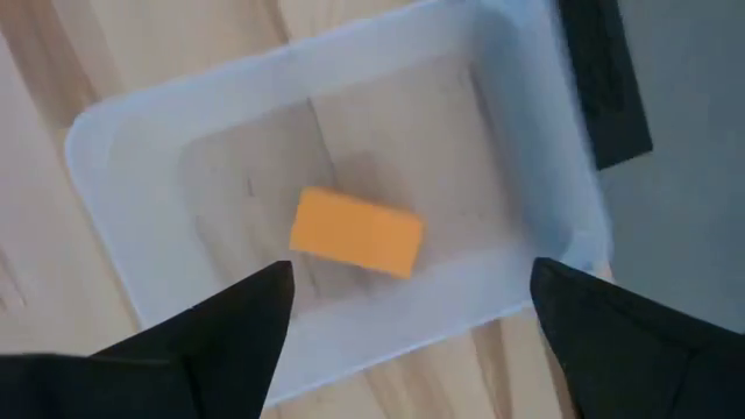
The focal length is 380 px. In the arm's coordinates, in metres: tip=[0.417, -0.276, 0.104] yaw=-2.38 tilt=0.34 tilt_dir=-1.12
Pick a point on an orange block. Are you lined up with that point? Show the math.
Orange block: pixel (355, 233)
Going straight down, the gripper lands at: (381, 244)
Offset right in the picture ≈ -0.012 m
Offset up in the picture ≈ 0.005 m
Picture right, in the arm's axes = (cos(yaw), sin(yaw)) = (cos(-2.38), sin(-2.38)) = (-0.724, -0.690)
Picture up, in the arm's axes = (-sin(yaw), cos(yaw)) = (0.690, -0.724)
Move = offset right × picture right + offset up × picture up = -0.012 × (-0.724, -0.690) + 0.005 × (0.690, -0.724) = (0.012, 0.005) m
Target = tip + move = (0.417, -0.276) + (0.012, 0.005) = (0.429, -0.271) m
Length of the move = √(0.012² + 0.005²) = 0.013 m
Lined up (within 0.02 m)? 0.013 < 0.02, so yes
